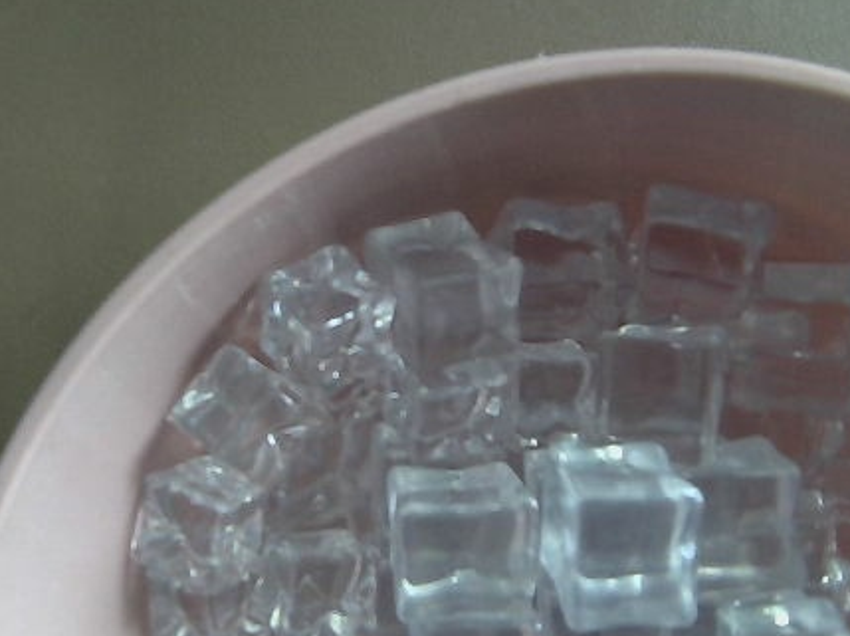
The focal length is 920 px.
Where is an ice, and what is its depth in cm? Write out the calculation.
Location: (619, 512)
Opposite edges: (611, 443), (622, 625)
Span in the image = √((622 - 611)² + (625 - 443)²) = 182 px
Actual span ≈ 3.2 cm
Depth = focal length × actual span / span in the image = 920 × 3.2 / 182 = 16.2 cm
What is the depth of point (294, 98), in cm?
21.9
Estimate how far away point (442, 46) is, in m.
0.22
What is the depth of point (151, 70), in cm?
21.7
